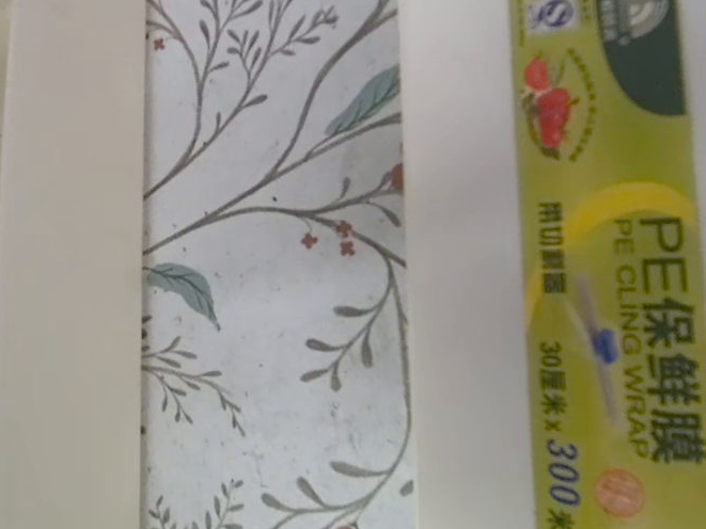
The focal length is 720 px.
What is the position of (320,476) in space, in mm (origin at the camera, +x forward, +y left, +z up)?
(192, 11, -51)

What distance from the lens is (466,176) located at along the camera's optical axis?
0.526ft

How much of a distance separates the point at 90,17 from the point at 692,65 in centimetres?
14.3

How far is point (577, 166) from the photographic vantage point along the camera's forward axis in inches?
6.14

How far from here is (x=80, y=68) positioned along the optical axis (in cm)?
18.3

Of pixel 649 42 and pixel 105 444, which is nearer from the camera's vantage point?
pixel 649 42

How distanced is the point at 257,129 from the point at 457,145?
68 millimetres

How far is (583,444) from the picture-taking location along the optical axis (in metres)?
0.150

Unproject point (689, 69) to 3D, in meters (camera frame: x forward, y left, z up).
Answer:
(0.155, -0.061, 0.035)

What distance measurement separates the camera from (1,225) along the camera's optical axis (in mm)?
151

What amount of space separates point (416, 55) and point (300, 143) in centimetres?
4.9

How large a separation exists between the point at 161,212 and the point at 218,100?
3.6 centimetres

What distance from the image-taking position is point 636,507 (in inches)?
5.79

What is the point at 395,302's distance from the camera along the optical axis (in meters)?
0.193

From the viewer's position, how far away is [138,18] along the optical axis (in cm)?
21.5

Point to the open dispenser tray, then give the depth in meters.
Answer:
(66, 175), 0.174 meters

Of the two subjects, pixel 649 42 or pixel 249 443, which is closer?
pixel 649 42
